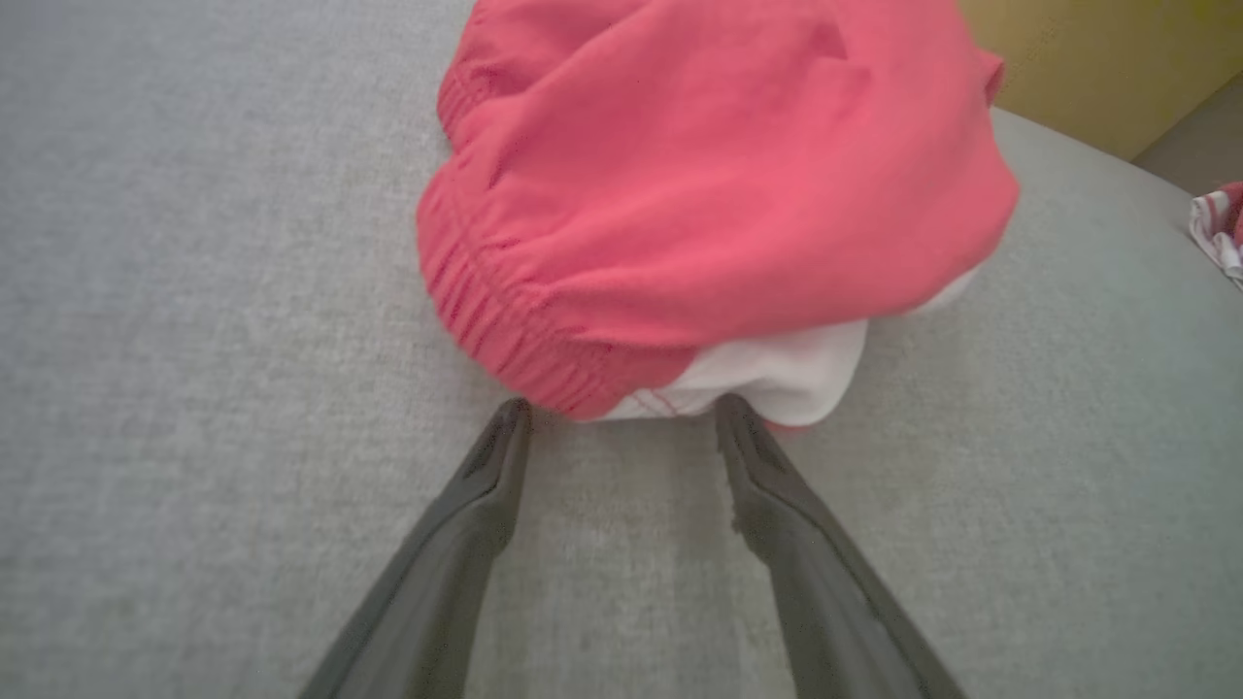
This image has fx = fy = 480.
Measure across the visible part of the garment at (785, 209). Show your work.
Physical size ≈ 12.4 cm
Endpoints: (418, 209), (1012, 209)
Size in pixels = 1012 − 418 = 594 px
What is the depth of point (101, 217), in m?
0.103
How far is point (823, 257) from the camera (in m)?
0.082
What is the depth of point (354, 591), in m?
0.083
